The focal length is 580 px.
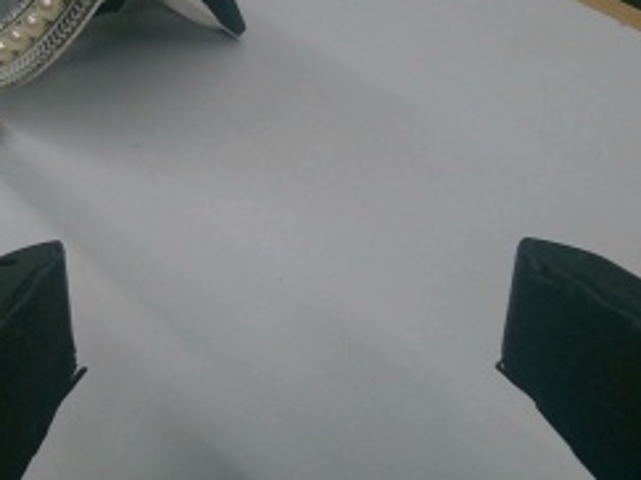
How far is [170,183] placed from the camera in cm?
18.4

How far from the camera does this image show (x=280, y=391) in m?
0.150

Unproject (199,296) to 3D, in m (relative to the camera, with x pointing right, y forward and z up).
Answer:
(-0.035, 0.160, -0.016)

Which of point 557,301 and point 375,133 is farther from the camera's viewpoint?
point 375,133

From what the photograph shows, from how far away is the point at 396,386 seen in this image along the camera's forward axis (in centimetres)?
16.3

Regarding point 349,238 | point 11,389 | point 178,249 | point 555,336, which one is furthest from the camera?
point 349,238

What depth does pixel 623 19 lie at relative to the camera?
0.434m

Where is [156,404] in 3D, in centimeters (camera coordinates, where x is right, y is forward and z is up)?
(-4.0, 13.6, -4.0)

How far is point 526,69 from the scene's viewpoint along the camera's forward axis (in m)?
0.310

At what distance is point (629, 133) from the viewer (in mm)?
299

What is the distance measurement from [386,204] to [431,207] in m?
0.018

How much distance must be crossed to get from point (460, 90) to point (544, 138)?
0.042 meters

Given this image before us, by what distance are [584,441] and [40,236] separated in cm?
13.9

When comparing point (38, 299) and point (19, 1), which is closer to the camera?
point (38, 299)

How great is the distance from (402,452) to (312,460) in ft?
0.080

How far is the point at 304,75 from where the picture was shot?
24.6 cm

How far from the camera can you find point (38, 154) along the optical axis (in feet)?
0.569

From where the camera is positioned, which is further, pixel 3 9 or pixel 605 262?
pixel 3 9

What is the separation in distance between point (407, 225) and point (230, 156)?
0.217 feet

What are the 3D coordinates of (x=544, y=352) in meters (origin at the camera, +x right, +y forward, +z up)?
(0.033, 0.091, -0.017)

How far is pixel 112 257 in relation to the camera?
159 mm

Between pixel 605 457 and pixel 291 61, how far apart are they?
8.09 inches

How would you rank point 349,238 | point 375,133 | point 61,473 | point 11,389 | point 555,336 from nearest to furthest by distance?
point 11,389
point 555,336
point 61,473
point 349,238
point 375,133
